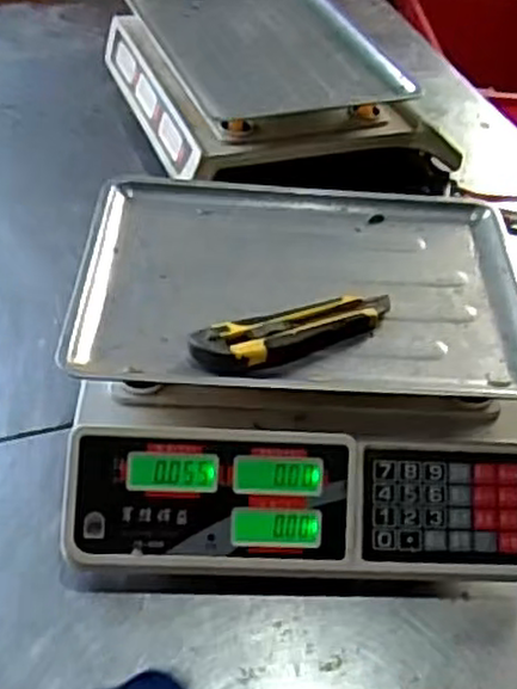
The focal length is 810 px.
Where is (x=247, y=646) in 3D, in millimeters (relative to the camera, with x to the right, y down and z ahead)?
(-7, 200, 529)

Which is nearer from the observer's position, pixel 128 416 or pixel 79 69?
pixel 128 416

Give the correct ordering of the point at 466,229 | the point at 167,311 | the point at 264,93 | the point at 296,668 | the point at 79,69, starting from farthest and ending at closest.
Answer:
the point at 79,69 → the point at 264,93 → the point at 466,229 → the point at 167,311 → the point at 296,668

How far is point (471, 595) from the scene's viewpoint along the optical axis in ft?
1.854

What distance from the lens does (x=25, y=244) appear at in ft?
2.719

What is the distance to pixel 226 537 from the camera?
21.44 inches

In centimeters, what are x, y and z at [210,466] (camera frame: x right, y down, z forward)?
(-3.2, 8.3, 54.9)

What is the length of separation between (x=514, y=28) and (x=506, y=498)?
5.775 ft

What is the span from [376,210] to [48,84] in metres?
0.553

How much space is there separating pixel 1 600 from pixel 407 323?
1.136 ft

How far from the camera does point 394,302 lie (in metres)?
0.628

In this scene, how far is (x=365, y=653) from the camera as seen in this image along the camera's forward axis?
52.5 centimetres

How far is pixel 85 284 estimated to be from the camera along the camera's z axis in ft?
1.953

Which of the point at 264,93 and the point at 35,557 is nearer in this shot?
the point at 35,557

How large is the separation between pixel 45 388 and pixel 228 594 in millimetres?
240

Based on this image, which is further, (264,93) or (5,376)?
(264,93)

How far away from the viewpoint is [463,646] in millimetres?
536

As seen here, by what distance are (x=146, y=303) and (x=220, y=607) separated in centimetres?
22.5

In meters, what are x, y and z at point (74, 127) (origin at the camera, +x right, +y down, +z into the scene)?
(-0.216, -0.256, 0.992)

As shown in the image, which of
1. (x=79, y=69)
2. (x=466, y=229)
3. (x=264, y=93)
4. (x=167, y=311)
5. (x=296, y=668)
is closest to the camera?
(x=296, y=668)

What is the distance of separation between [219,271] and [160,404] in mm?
132

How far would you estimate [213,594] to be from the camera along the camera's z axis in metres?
0.561

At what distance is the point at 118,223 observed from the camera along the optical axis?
2.151 ft
